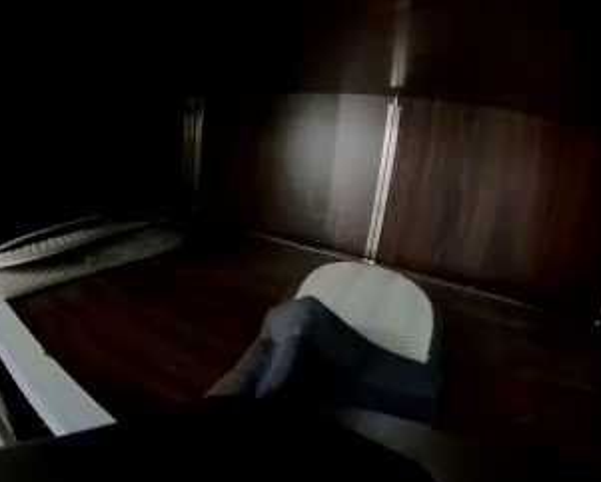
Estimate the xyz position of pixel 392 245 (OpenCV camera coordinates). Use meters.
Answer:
(0.132, 0.005, 0.428)

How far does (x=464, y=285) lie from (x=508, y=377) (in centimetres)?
20.5

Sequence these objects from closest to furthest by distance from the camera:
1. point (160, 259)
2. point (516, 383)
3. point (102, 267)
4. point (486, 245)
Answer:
1. point (516, 383)
2. point (102, 267)
3. point (160, 259)
4. point (486, 245)

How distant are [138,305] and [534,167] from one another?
468 mm

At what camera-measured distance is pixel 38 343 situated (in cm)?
15.4

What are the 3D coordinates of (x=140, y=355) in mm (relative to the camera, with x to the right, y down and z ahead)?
(-103, 75, 172)

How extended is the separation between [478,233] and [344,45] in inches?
12.57

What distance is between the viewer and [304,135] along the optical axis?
0.451m

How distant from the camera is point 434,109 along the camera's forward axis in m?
0.368

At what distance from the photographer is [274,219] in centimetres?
50.3

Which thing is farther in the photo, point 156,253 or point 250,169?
point 250,169

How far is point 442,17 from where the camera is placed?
0.334 m

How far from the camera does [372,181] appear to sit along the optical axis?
0.423m

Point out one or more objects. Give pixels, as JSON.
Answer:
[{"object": "slipper", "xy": [336, 329]}]

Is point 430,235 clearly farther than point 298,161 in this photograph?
No

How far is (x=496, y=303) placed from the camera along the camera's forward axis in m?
0.356

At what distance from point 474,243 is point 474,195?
63 mm

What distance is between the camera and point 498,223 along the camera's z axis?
0.363 meters
